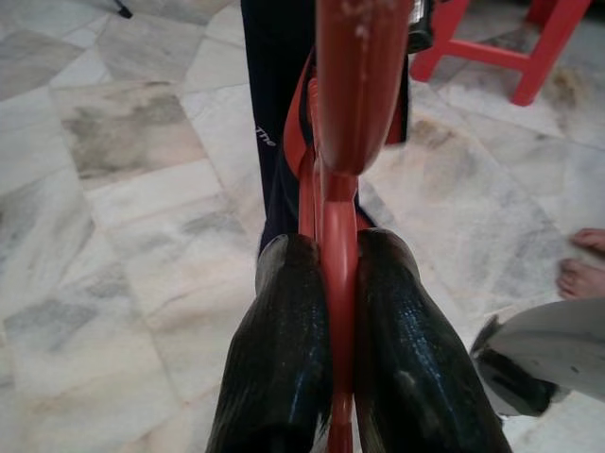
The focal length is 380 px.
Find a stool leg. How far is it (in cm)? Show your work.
Location: (546, 56)
Edge pixels: (538, 43), (558, 55)
Size in the image = sqrt((558 - 538)**2 + (55 - 43)**2) = 23 px
True size ~ 5.8 cm
Depth = focal length * true size / size in the image = 380 * 5.8 / 23 = 95.8 cm
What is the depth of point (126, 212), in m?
0.94
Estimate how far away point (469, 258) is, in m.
0.90
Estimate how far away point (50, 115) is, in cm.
106.3
